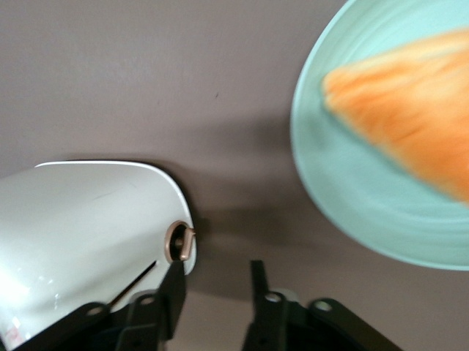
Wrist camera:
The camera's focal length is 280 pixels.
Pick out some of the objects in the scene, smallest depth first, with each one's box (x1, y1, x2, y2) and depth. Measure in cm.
toasted bread slice: [323, 29, 469, 204], 15.6 cm
light teal plate: [291, 0, 469, 270], 21.6 cm

